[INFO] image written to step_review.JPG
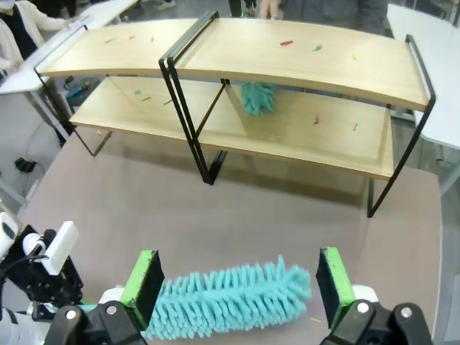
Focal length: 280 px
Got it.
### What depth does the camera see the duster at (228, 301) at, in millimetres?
About 363 mm.

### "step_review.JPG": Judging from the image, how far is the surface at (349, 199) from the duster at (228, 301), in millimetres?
Straight line: 401 mm.

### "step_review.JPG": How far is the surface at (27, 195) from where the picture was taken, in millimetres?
Estimated at 1801 mm.

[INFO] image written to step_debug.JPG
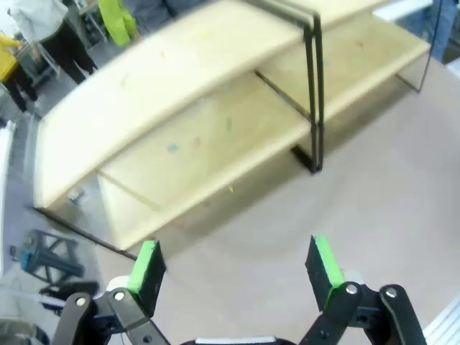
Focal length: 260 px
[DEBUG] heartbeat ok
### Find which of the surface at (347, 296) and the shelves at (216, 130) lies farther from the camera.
My answer is the shelves at (216, 130).

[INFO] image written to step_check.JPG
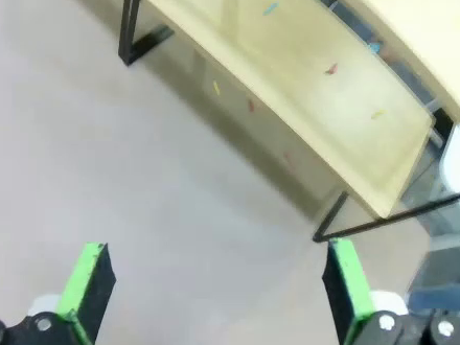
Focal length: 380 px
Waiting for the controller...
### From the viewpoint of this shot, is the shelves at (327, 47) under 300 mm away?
No.

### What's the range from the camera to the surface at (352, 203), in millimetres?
Maybe 604 mm.

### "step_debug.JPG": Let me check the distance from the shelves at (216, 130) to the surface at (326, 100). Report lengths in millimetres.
About 210 mm.

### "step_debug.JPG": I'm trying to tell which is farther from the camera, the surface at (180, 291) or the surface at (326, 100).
The surface at (180, 291) is deeper.

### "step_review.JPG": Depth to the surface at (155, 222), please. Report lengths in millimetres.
I'd say 655 mm.

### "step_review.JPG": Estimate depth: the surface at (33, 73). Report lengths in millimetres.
That's 1338 mm.

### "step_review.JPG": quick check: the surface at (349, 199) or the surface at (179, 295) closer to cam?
Closer: the surface at (179, 295)

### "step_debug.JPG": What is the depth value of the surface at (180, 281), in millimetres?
I'd estimate 526 mm.

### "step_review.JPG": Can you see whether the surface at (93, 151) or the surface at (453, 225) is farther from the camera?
That's the surface at (453, 225).

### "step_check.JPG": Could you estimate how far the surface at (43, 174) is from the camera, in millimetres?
It's about 468 mm away.

